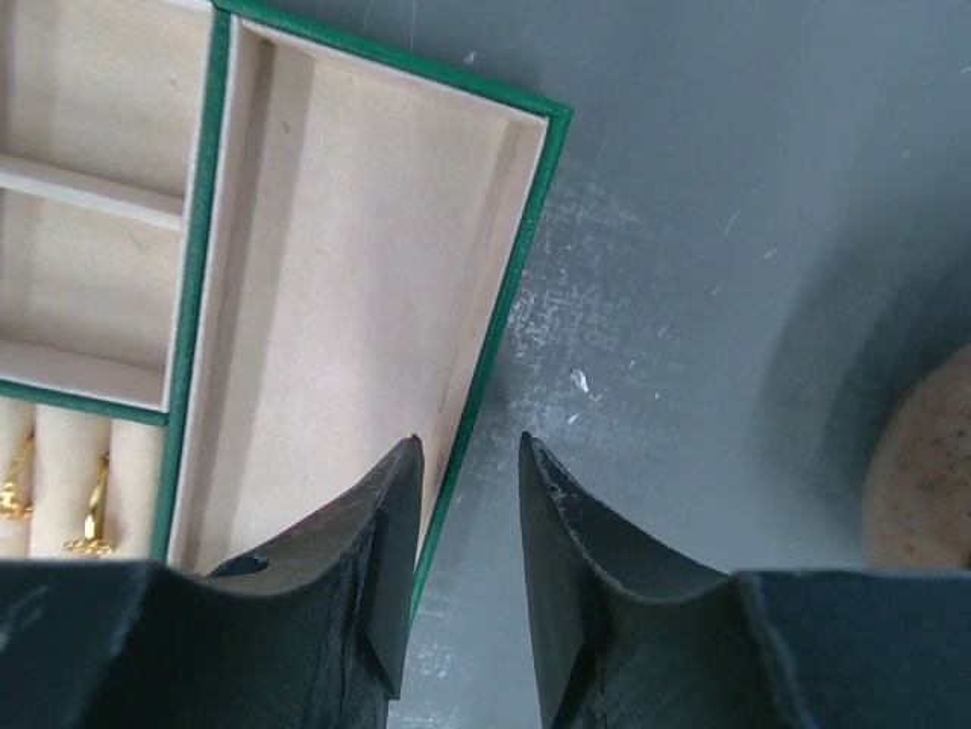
**Question:** Should the separate tray @ (364,274) go left or right, in this view, to end up in line with the gripper?
**Answer:** right

**Question:** what side of the tan bowl @ (926,456) is the gripper on, horizontally speaking, in this image?
**Answer:** left

**Question:** Which vertical direction in the frame gets the tan bowl @ (926,456) over to the separate tray @ (364,274)?
**Answer:** up

**Question:** Looking at this image, if the gripper moves 10mm forward, will the fingertips stop short of the separate tray @ (364,274)? (Y/N)
**Answer:** Y

